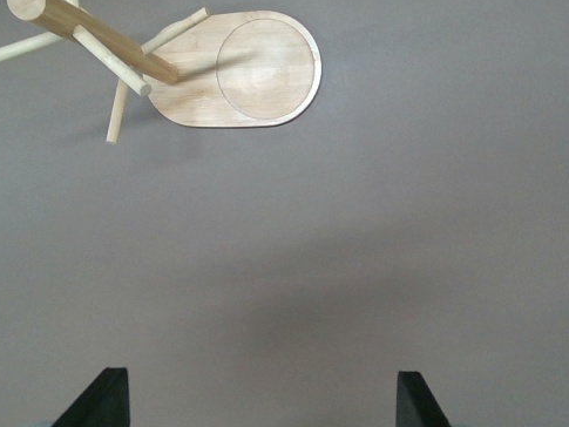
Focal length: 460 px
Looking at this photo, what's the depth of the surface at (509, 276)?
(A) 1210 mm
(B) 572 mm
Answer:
(B)
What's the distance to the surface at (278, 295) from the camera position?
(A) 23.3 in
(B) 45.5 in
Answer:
(A)
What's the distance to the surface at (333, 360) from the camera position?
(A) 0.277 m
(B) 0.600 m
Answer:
(B)
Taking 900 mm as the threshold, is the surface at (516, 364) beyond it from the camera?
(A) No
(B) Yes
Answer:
(A)
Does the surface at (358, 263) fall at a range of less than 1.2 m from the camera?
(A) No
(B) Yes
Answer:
(B)
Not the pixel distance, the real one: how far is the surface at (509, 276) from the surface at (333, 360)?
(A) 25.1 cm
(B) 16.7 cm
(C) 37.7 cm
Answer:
(A)
